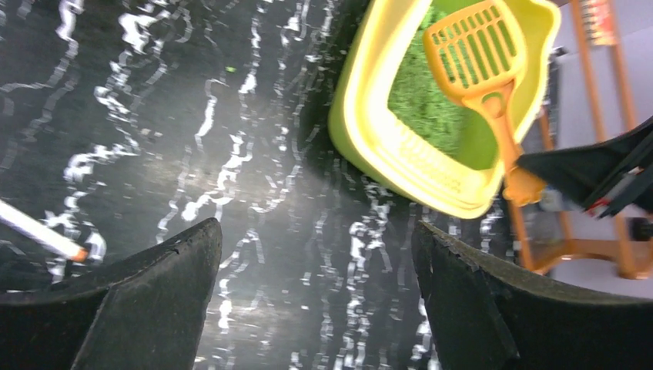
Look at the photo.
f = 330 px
<question>whats closer to the camera pixel (175, 243) or pixel (462, 170)
[A] pixel (175, 243)
[B] pixel (462, 170)</question>
<answer>A</answer>
<question>What margin of depth does pixel (415, 93) have over pixel (79, 67)?
[A] 269 mm
[B] 190 mm
[C] 382 mm</question>
<answer>B</answer>
<question>Is pixel (594, 250) in excess of 360 mm from the lens?
[A] Yes
[B] No</question>
<answer>A</answer>
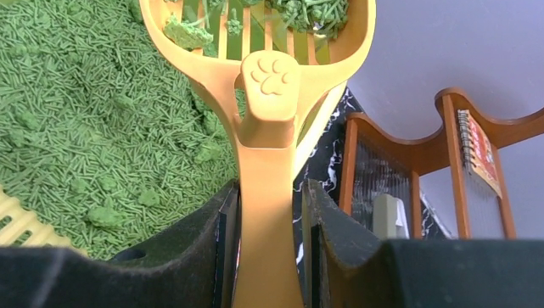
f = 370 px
<question>whats closer to the camera pixel (400, 89) or pixel (22, 105)
[A] pixel (400, 89)
[B] pixel (22, 105)</question>
<answer>B</answer>
<question>What margin of depth does pixel (133, 239) have over pixel (276, 161)?
[A] 364 mm
[B] 166 mm
[C] 246 mm
[D] 538 mm</question>
<answer>B</answer>
<question>Is pixel (256, 68) in excess of 200 mm from the lens?
[A] Yes
[B] No</question>
<answer>B</answer>
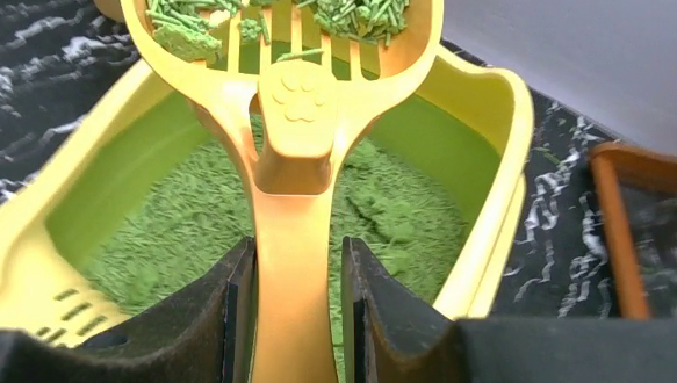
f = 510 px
<question>whats closer to the camera pixel (577, 38) or pixel (329, 190)
[A] pixel (329, 190)
[B] pixel (577, 38)</question>
<answer>A</answer>
<question>What margin of depth does pixel (12, 216) have over pixel (59, 352)?
[A] 230 mm
[B] 459 mm</question>
<answer>A</answer>
<question>Is pixel (137, 142) in excess of 200 mm from the lens?
[A] No
[B] Yes</question>
<answer>B</answer>
